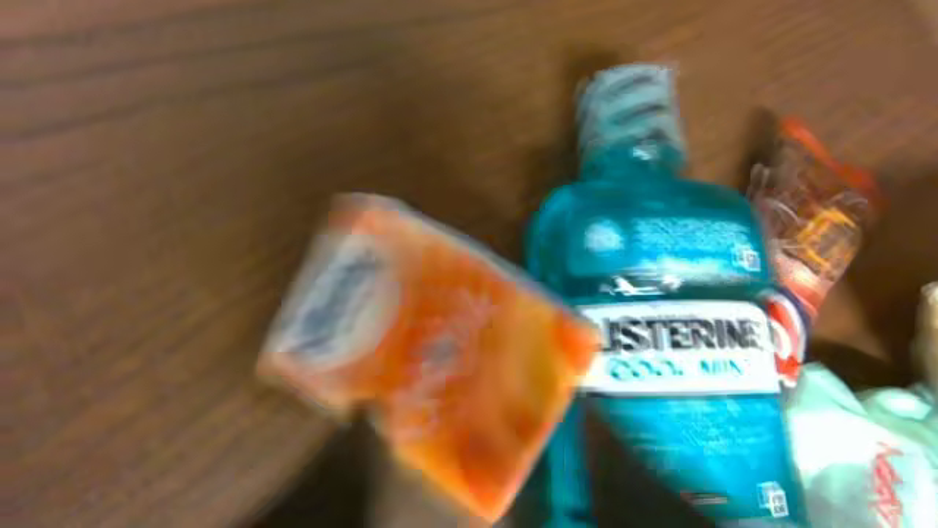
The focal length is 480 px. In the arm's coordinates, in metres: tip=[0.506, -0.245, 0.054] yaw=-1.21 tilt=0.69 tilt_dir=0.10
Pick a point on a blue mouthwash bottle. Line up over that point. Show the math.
Blue mouthwash bottle: pixel (682, 365)
Going straight down, the gripper lands at: (428, 414)
Error right in the picture ≈ 0.060 m
Error up in the picture ≈ 0.015 m
Picture right, in the arm's axes = (cos(yaw), sin(yaw)) = (cos(-1.21), sin(-1.21)) = (0.353, -0.936)
Picture up, in the arm's axes = (-sin(yaw), cos(yaw)) = (0.936, 0.353)
Move = error right × picture right + error up × picture up = 0.060 × (0.353, -0.936) + 0.015 × (0.936, 0.353) = (0.035, -0.051) m
Goal = tip + move = (0.506, -0.245) + (0.035, -0.051) = (0.541, -0.296) m
Length of the move = √(0.035² + (-0.051)²) = 0.062 m
Already lined up (within 0.02 m)? 0.062 ≥ 0.02, so no
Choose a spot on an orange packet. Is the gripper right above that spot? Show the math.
Orange packet: pixel (814, 220)
Going straight down, the gripper lands at: (428, 414)
Error right in the picture ≈ 0.142 m
Error up in the picture ≈ 0.069 m
Picture right, in the arm's axes = (cos(yaw), sin(yaw)) = (cos(-1.21), sin(-1.21)) = (0.353, -0.936)
Picture up, in the arm's axes = (-sin(yaw), cos(yaw)) = (0.936, 0.353)
Move = error right × picture right + error up × picture up = 0.142 × (0.353, -0.936) + 0.069 × (0.936, 0.353) = (0.115, -0.109) m
Goal = tip + move = (0.506, -0.245) + (0.115, -0.109) = (0.621, -0.354) m
Length of the move = √(0.115² + (-0.109)²) = 0.158 m
Lined up (within 0.02 m)? 0.158 ≥ 0.02, so no
